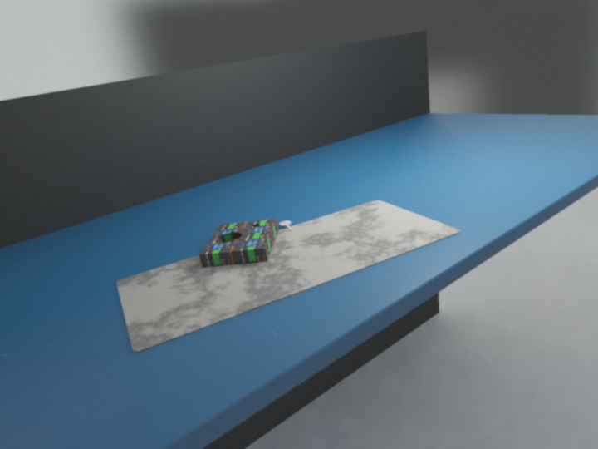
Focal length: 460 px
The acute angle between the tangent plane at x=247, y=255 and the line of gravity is 0 degrees.
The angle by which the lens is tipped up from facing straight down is 69 degrees.
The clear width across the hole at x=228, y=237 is 4.7 cm.
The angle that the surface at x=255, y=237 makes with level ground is 0 degrees.
